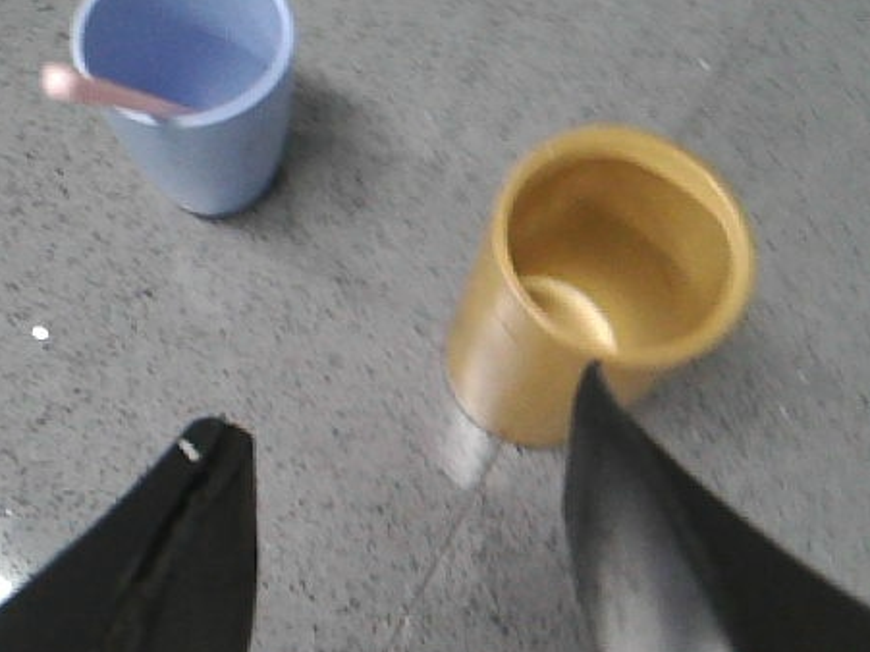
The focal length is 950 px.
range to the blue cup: 0.388 metres
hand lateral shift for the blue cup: left by 0.087 metres
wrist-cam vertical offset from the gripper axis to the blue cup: up by 0.009 metres
